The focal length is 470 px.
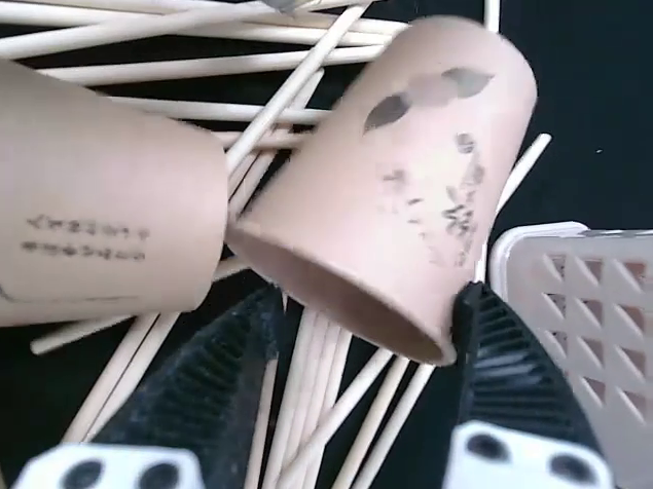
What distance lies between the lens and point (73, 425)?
0.15 meters

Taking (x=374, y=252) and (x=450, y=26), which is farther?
(x=450, y=26)

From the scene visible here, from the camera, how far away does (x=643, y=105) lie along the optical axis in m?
0.27

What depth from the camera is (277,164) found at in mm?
175

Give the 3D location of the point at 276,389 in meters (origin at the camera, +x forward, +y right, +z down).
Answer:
(0.178, -0.019, 0.055)

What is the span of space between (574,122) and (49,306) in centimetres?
24.8

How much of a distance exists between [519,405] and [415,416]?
0.433 feet

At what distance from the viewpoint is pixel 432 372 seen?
0.692 feet

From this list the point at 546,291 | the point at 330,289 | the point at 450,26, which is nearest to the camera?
the point at 450,26

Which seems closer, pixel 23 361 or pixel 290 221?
pixel 290 221

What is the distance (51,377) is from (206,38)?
0.12 m

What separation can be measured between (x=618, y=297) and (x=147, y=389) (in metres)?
0.16

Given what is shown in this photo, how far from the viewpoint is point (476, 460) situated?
0.242 ft

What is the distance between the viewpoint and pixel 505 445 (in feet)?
0.25

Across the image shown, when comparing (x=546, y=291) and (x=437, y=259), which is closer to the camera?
(x=437, y=259)

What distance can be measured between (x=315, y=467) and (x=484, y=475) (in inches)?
4.92

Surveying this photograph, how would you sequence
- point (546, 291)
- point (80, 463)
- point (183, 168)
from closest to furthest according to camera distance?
point (80, 463), point (183, 168), point (546, 291)

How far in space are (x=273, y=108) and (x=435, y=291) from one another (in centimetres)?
8.2

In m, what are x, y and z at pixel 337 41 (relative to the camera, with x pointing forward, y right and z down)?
(0.173, 0.004, -0.075)

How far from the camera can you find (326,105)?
7.15 inches

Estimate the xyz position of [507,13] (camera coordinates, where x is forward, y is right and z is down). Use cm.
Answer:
(22.0, 8.5, -10.9)

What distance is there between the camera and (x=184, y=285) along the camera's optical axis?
0.12 metres

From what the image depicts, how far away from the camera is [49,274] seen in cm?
9.8
